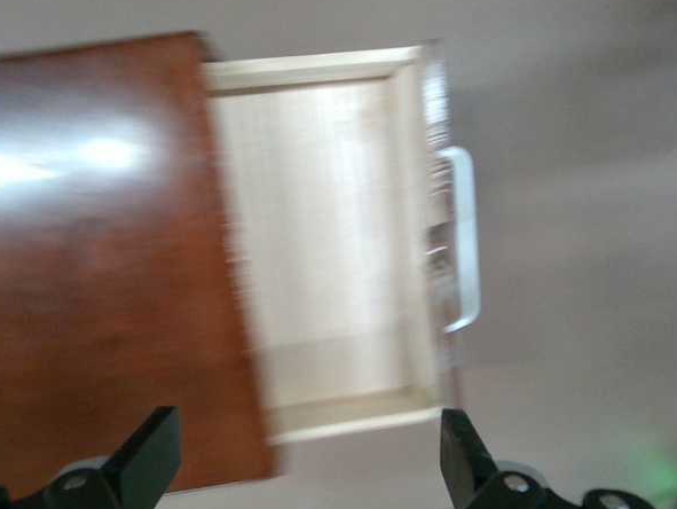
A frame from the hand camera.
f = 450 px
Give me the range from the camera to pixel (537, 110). Depth: 53 cm.
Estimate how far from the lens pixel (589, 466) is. 62 cm, roughly.
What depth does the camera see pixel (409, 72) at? Pixel (409, 72) sits about 37 cm away.
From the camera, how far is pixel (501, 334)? The camera is 58 cm from pixel (501, 334).
